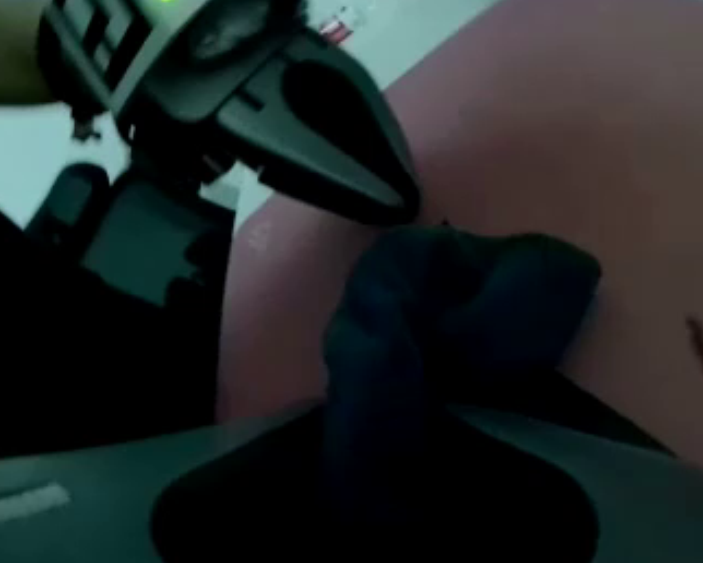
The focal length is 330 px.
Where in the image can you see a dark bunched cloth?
(444, 317)

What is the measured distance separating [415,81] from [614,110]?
0.574 feet

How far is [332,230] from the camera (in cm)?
21.2

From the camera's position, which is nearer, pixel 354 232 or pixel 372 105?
pixel 372 105

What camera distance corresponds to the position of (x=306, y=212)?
0.248 m

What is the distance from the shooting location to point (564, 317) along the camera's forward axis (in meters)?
0.098

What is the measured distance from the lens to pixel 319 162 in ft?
0.472

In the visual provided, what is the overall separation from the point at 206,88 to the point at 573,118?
6.47 inches

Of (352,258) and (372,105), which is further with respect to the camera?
(352,258)

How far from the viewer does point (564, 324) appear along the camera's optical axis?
0.098 m

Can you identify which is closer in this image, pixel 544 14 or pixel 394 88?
pixel 544 14

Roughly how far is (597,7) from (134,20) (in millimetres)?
255

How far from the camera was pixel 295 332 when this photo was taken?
7.40 inches

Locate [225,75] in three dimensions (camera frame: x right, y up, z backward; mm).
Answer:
(-56, 86, -121)

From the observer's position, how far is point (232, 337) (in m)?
0.237

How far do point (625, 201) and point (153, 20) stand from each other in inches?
7.01

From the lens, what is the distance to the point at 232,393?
0.670ft

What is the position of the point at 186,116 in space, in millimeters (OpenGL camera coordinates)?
(-68, 64, -117)
